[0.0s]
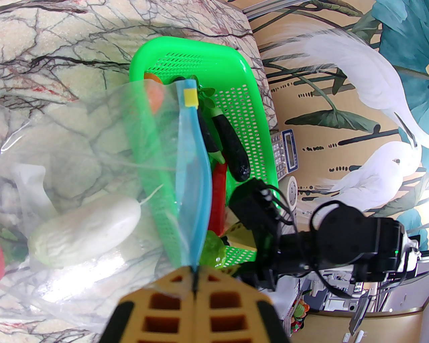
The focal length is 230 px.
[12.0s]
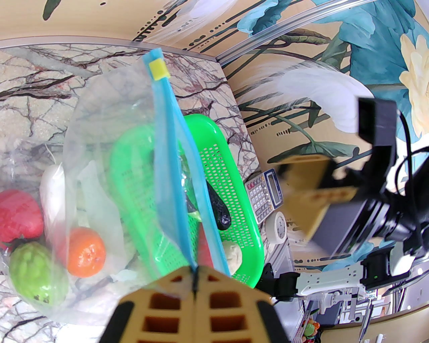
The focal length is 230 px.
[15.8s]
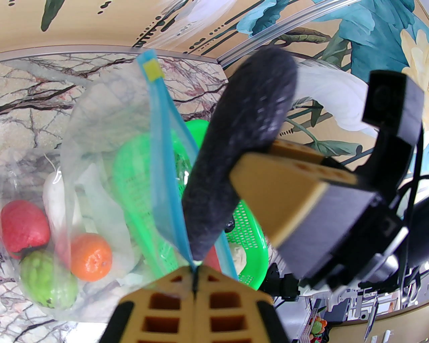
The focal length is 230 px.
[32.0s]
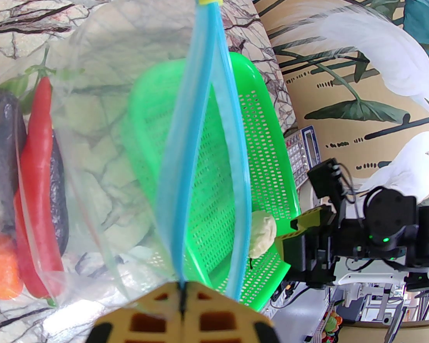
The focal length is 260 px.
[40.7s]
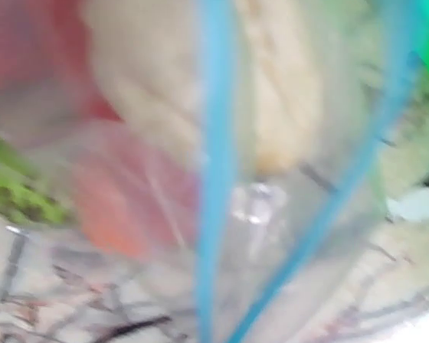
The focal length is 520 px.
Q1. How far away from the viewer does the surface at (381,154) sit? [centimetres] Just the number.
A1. 31.4

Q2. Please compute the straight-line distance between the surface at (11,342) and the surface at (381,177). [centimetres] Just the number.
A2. 26.2

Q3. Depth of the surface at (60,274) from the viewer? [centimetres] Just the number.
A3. 30.6

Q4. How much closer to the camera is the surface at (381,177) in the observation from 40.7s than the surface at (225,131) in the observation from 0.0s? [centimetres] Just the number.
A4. 9.0

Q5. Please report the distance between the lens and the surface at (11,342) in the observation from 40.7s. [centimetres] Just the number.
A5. 30.3

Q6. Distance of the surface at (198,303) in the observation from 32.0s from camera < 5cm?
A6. No.

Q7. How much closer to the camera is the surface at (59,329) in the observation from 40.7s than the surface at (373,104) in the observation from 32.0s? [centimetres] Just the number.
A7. 31.9

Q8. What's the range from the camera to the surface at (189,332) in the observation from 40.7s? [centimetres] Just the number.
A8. 30.6

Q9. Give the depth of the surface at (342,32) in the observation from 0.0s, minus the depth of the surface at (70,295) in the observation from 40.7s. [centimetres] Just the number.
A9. 18.7

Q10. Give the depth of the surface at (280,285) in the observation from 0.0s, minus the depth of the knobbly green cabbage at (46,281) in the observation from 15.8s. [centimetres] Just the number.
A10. 53.5

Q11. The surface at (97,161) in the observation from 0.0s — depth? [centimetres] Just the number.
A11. 24.3

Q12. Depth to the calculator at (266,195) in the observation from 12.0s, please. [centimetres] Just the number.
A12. 70.9

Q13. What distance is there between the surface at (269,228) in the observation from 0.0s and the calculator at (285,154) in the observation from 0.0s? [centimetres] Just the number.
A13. 47.2

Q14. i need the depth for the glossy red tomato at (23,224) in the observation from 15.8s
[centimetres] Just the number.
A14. 19.0

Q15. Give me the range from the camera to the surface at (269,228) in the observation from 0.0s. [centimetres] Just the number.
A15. 24.7

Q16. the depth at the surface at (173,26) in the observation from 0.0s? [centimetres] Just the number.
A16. 37.2

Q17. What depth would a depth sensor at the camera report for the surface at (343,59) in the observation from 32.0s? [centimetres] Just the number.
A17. 62.5

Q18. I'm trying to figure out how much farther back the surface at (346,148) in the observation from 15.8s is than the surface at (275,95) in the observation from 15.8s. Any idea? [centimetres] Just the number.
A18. 54.5

